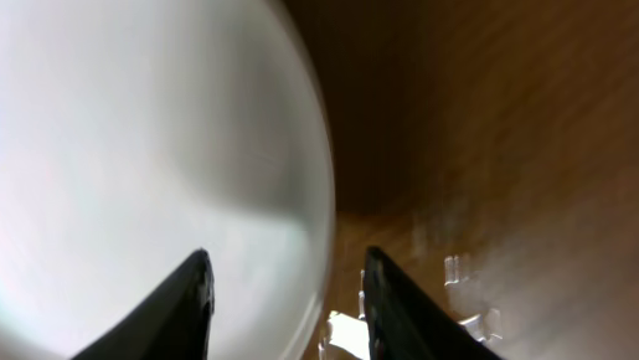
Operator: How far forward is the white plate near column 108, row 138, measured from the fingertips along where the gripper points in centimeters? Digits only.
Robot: 5.8
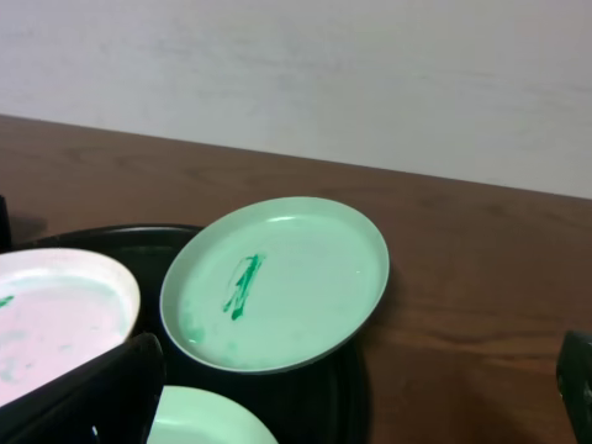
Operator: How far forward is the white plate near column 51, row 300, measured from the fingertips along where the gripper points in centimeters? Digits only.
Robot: 19.5
